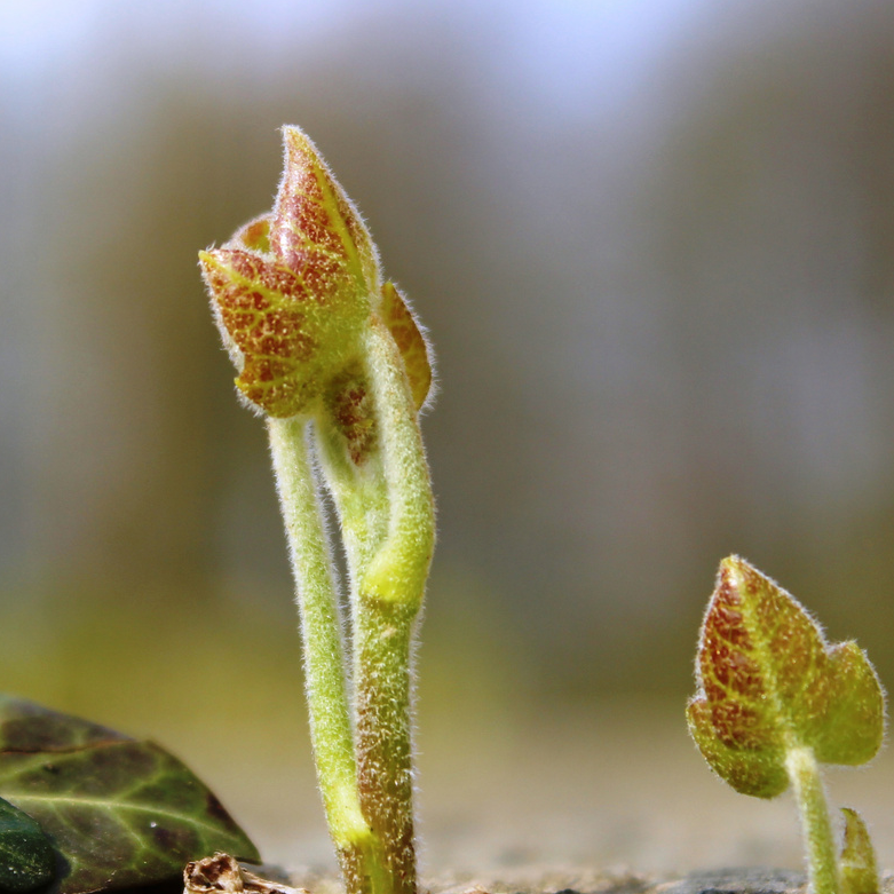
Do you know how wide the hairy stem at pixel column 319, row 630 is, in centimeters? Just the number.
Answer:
0.2
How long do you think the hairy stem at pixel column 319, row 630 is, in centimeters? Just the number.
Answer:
2.1
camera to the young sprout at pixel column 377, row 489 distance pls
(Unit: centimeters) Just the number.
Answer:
7.3
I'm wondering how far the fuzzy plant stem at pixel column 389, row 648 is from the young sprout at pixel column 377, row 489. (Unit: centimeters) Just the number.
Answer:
0.8
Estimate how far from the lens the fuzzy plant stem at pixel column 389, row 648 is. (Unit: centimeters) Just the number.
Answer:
7.1
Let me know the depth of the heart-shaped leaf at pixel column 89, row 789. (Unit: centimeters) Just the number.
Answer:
8.2
